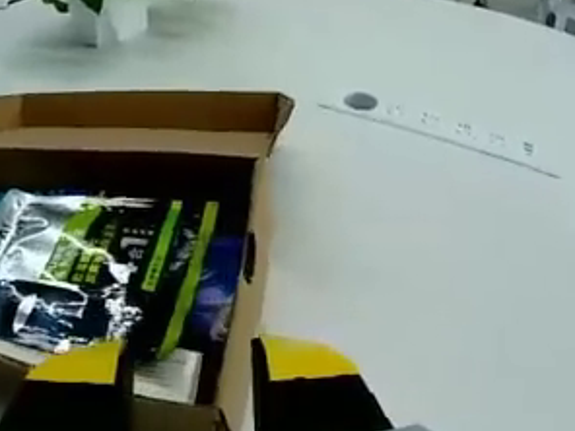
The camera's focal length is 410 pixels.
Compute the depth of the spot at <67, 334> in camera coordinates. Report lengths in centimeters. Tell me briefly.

The depth of the spot at <67, 334> is 17.7 centimetres.

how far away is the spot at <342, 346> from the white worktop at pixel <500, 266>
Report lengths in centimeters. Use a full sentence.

The spot at <342, 346> lies at a distance from the white worktop at pixel <500, 266> of about 14.7 centimetres.

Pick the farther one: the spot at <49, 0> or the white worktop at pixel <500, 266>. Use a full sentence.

Out of the spot at <49, 0> and the white worktop at pixel <500, 266>, the one further from the camera is the spot at <49, 0>.

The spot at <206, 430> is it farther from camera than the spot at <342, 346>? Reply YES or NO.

NO

